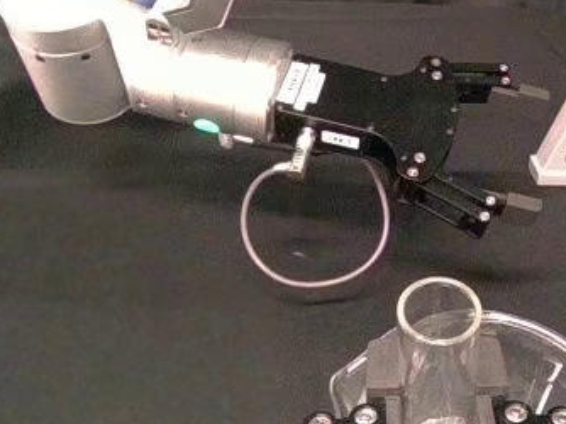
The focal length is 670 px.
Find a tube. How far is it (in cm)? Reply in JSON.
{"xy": [439, 363], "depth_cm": 13.9}
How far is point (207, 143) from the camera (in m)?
0.522
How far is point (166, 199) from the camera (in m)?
0.461
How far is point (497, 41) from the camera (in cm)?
73.3
